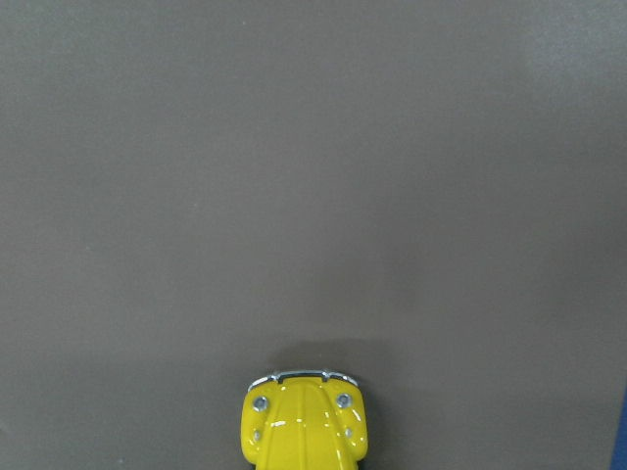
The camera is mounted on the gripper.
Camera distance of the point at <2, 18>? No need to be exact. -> 7 inches
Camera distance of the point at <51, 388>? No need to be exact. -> 8 inches
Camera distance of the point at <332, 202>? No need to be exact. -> 7 inches
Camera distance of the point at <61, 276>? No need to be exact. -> 7 inches
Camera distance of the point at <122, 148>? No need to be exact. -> 7 inches
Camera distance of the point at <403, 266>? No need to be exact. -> 7 inches
